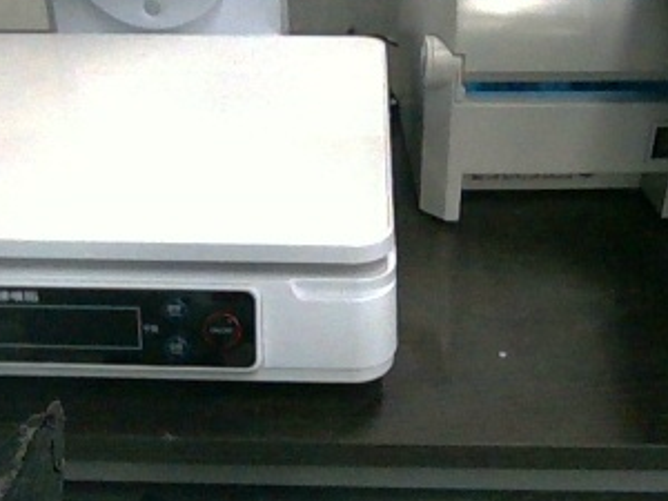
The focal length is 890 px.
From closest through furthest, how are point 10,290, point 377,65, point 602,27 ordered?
point 10,290, point 602,27, point 377,65

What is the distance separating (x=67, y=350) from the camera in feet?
1.31

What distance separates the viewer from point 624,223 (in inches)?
22.57

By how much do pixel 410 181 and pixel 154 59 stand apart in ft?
0.62

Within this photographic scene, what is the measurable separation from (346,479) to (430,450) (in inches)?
1.61

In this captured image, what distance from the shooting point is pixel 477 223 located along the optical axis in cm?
57.5

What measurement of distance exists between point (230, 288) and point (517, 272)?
0.21 meters

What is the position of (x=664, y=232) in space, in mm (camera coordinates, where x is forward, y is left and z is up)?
(564, -207, 11)

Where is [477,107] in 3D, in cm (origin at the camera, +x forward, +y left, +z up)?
(53.0, -8.5, 8.4)

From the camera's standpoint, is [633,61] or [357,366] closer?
[357,366]

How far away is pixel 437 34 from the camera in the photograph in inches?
20.80

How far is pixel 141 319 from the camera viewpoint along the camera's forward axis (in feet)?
1.29

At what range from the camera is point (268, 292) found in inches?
15.41

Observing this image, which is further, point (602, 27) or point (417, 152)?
point (417, 152)

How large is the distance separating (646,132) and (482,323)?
16.8cm

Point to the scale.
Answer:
[32, 150]

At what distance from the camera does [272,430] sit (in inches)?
16.16

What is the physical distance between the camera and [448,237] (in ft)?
1.84
